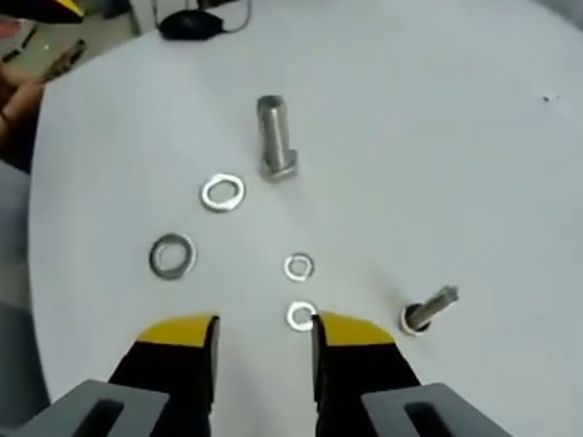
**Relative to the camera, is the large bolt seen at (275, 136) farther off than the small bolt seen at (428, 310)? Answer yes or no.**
yes

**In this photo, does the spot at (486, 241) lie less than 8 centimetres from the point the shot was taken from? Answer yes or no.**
no

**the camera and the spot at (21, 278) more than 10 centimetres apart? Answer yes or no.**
yes

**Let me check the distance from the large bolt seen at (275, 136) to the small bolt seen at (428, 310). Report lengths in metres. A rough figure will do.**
0.14 metres

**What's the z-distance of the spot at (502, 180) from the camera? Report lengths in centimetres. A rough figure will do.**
23 centimetres

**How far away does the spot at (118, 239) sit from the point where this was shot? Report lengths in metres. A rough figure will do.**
0.22 metres

